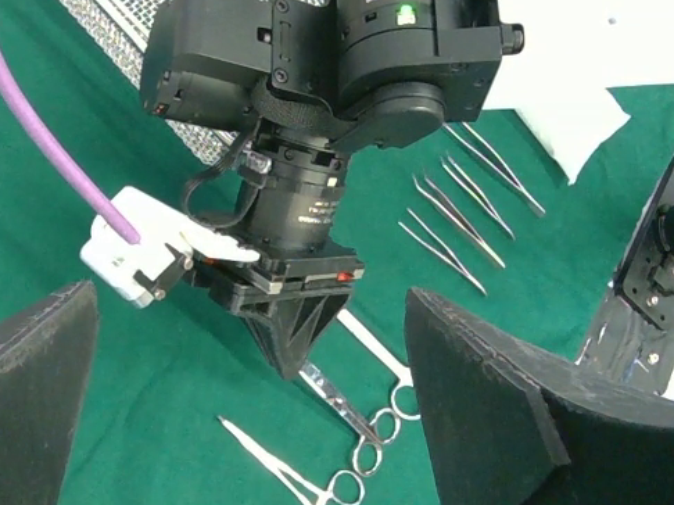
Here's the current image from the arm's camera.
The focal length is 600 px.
The scissors at pixel (x=293, y=480) sits 32.2 cm from the gripper's fingertips.
